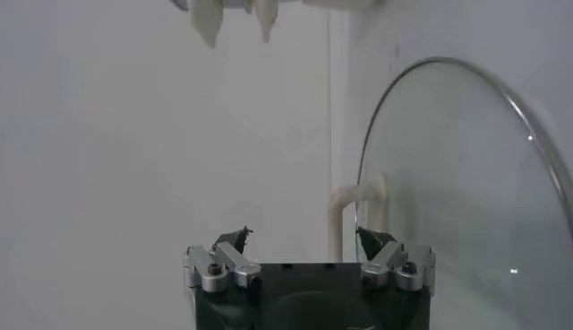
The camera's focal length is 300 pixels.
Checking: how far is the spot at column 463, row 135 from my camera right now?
194 millimeters
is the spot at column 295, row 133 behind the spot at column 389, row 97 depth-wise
yep
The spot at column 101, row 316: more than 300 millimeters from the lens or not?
yep
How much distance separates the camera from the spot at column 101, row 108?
557 millimeters
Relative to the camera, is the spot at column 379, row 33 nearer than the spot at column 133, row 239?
yep
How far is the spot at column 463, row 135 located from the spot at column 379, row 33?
190 millimeters
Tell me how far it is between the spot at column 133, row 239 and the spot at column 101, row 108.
257 millimeters
